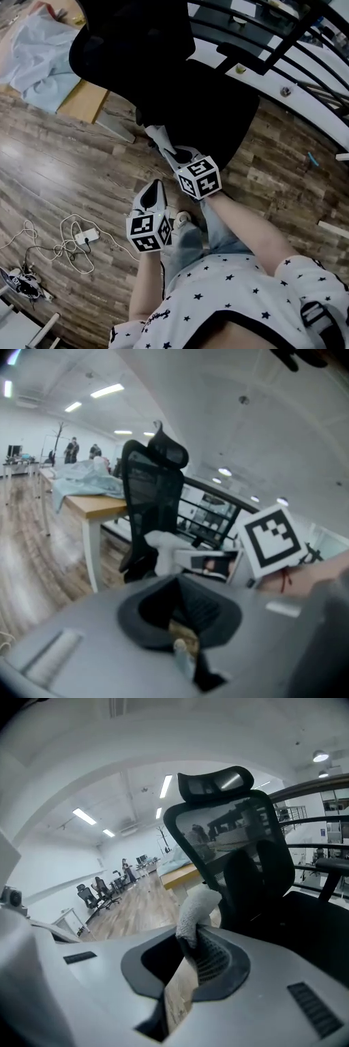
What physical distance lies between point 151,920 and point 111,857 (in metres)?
4.927

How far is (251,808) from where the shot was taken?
330mm

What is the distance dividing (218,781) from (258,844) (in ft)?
1.080

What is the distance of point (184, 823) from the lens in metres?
0.345

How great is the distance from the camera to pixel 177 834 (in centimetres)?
34.1

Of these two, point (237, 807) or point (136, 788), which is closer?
point (237, 807)

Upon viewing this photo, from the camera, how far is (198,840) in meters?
0.337

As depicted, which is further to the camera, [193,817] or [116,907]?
[116,907]

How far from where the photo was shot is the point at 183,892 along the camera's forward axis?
407 mm

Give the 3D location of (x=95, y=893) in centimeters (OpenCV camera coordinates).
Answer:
(-286.5, 72.7, 331.4)

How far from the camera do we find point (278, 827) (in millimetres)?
312

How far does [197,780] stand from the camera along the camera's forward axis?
0.332m

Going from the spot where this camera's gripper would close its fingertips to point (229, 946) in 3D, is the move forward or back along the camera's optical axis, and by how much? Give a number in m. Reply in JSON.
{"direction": "back", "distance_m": 0.049}

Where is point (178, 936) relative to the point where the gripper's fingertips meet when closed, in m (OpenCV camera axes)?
(-0.006, 0.001, -0.025)

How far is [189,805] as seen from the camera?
344 millimetres

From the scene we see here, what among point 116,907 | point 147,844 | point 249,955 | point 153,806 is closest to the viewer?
point 249,955

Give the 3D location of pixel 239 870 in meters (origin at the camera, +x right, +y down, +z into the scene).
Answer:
(0.225, -0.007, 0.314)

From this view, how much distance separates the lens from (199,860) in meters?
0.329

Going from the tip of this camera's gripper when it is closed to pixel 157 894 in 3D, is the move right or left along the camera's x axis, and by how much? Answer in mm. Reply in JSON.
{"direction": "left", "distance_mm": 425}

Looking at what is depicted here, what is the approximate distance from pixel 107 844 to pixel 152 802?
3.332 m

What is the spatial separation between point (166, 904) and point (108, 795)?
3529 millimetres

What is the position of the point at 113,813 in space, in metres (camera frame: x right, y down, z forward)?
(-2.342, -2.239, 3.415)

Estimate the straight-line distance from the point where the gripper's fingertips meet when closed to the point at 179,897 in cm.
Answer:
30.3

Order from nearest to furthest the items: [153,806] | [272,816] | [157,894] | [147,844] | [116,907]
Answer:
1. [272,816]
2. [157,894]
3. [116,907]
4. [153,806]
5. [147,844]

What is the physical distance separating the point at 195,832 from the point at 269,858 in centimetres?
31.9

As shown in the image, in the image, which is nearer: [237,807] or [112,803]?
[237,807]

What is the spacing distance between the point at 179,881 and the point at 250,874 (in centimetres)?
26.6
